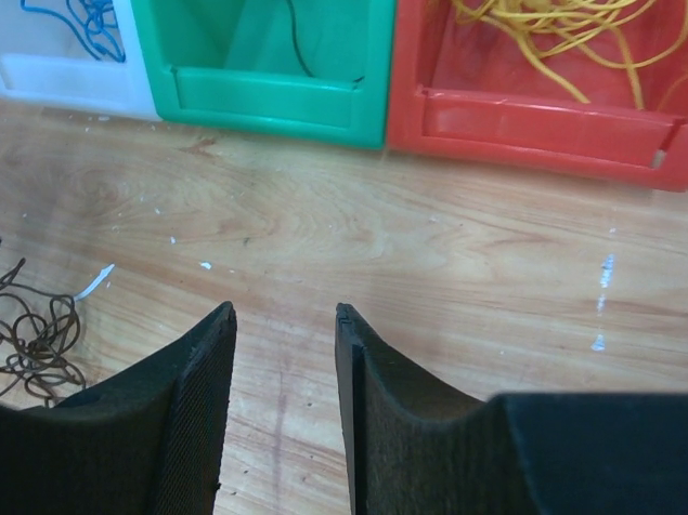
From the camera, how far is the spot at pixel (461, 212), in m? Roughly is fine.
I'd say 0.23 m.
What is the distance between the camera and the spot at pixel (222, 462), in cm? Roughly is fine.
I'd say 22 cm.
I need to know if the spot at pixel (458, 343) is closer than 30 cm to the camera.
Yes.
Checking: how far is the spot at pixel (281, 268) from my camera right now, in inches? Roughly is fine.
9 in from the camera.
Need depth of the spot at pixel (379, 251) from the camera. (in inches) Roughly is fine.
Depth: 9 in.
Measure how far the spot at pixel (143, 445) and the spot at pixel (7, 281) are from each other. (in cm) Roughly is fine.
approx 27 cm
